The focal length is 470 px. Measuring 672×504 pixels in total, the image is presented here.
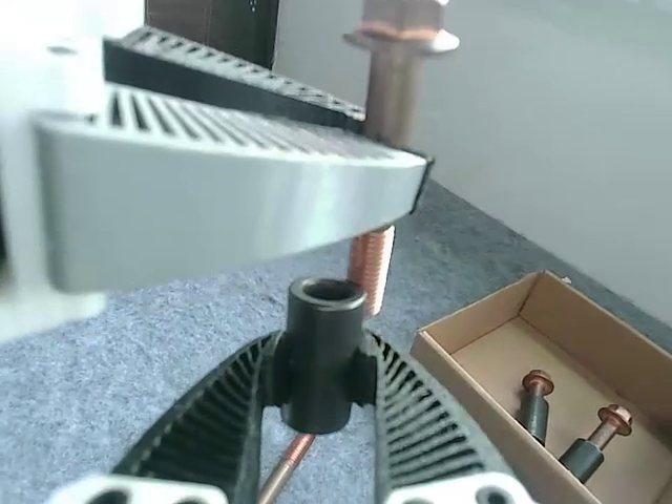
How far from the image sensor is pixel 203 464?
0.08m

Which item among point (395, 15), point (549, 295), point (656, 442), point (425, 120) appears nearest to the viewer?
point (395, 15)

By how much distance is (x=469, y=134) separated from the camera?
0.53 meters

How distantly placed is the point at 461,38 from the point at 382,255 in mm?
466

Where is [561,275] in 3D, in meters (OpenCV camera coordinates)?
(0.211, 0.023, 0.471)

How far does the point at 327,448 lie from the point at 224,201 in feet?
0.79

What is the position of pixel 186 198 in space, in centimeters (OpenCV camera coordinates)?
(-2.2, -0.7, 6.4)

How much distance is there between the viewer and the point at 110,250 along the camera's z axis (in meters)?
0.06

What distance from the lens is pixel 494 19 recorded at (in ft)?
1.56

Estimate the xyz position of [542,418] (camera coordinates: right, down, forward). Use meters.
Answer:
(0.123, 0.105, 0.301)

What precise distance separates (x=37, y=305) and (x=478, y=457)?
71mm

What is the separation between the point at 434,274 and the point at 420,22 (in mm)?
358

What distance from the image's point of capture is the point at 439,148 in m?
0.57

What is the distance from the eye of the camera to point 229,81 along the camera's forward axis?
0.10 metres

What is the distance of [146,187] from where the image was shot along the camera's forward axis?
6.0cm

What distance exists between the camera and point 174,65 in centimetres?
9.6

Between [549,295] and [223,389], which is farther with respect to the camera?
[549,295]

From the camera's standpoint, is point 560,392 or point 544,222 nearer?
point 560,392

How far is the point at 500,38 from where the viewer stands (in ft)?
1.56

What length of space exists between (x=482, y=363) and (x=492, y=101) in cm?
29.0

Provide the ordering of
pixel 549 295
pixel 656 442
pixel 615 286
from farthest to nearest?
pixel 615 286
pixel 549 295
pixel 656 442

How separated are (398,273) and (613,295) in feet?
0.71

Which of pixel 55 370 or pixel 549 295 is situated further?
pixel 549 295
